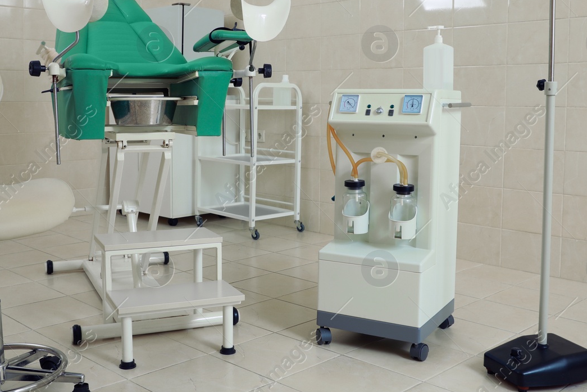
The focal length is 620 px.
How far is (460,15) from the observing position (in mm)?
3432

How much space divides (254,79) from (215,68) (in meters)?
2.22

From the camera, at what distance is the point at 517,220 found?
3.38 m

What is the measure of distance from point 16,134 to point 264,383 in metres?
3.16

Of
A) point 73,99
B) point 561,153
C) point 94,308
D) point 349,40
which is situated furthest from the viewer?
point 349,40

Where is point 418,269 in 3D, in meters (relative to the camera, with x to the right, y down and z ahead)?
(0.43, 0.25, 2.17)

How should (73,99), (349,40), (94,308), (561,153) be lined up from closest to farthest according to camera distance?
1. (73,99)
2. (94,308)
3. (561,153)
4. (349,40)

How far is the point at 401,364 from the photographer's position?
2215mm

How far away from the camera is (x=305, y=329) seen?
2521 millimetres

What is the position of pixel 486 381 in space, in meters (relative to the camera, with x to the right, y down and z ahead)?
(0.62, 0.59, 2.08)

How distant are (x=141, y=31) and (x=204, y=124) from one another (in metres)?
0.64

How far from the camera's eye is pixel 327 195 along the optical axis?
4158 millimetres

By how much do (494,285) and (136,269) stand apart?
1.72m

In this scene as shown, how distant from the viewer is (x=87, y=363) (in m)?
2.15

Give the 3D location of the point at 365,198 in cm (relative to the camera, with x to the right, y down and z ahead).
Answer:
(27, 1, 238)

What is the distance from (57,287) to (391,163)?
1725 mm

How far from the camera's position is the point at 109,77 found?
2273mm

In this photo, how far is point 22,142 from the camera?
438 cm

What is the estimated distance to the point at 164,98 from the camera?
2519 mm

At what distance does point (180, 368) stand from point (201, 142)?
2438 mm

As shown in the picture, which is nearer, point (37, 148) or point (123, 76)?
point (123, 76)

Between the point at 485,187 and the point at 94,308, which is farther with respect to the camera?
the point at 485,187

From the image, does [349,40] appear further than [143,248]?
Yes
